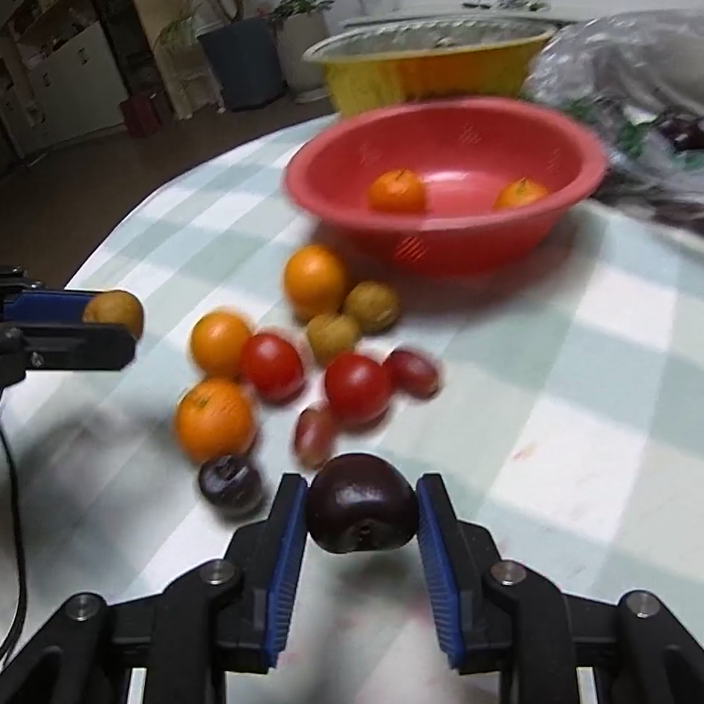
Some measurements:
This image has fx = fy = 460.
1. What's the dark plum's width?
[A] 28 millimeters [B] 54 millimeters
[A]
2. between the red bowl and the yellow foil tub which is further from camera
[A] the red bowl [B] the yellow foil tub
[B]
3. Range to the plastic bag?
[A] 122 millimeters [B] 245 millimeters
[B]
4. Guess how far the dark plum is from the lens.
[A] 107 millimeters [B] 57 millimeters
[A]
